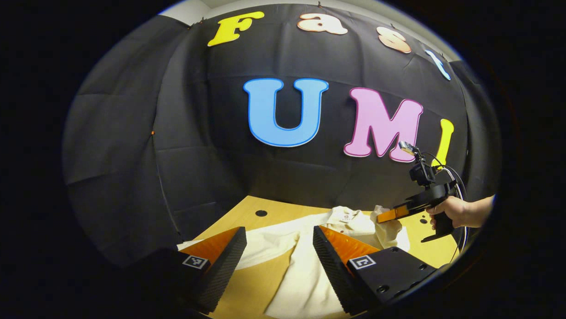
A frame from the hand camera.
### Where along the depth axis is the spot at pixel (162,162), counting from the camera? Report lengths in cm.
53

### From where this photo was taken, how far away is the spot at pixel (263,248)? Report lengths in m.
0.40

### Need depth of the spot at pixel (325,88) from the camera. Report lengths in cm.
48

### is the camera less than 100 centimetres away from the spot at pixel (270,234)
yes

